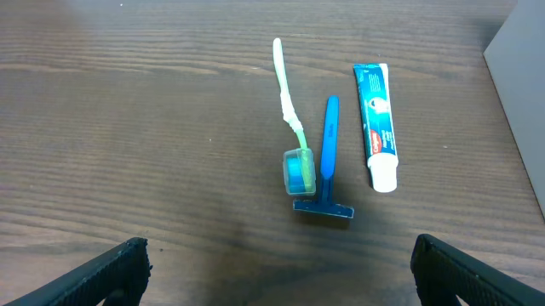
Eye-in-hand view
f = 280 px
**Question:** With the camera turning rightward, would whatever is at the centre of the current view leave the shot later or earlier than the toothpaste tube?
**Answer:** Earlier.

**Question:** Compared with panning left, does panning the camera right carry more or less chance of the toothpaste tube blocking the middle of the view?
**Answer:** More.

